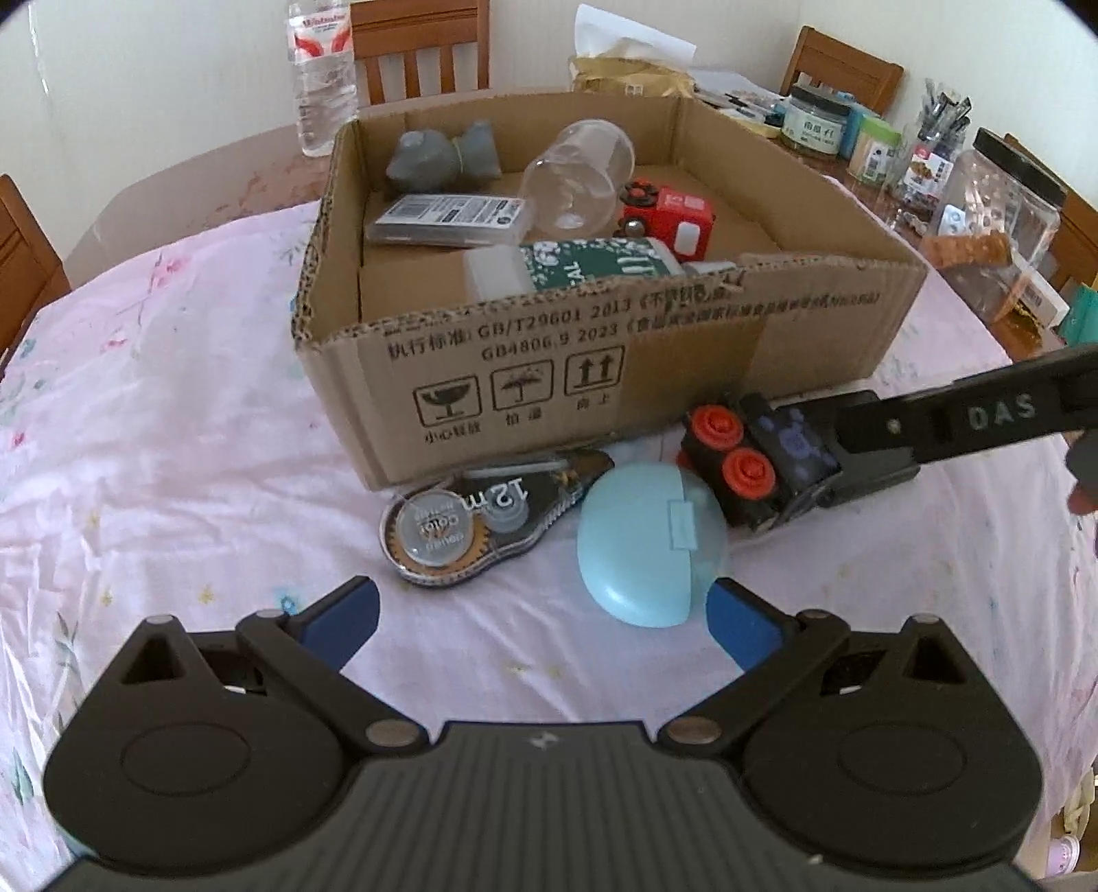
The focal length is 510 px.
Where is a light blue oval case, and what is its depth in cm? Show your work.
Location: (645, 541)
Opposite edges: (577, 533), (723, 556)
Span in pixels = sqrt((723 - 577)^2 + (556 - 533)^2) = 148 px
Physical span: about 4.9 cm
Distance from the camera = focal length * physical span / span in pixels = 510 * 4.9 / 148 = 16.9 cm
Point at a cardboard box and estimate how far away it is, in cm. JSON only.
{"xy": [549, 363], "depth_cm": 15.5}
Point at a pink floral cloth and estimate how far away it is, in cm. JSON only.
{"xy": [171, 411], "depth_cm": 20.4}
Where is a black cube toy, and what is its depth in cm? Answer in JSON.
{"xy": [762, 460], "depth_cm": 16.7}
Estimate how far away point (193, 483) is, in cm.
18.3
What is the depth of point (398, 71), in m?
0.874
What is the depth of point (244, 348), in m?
0.231
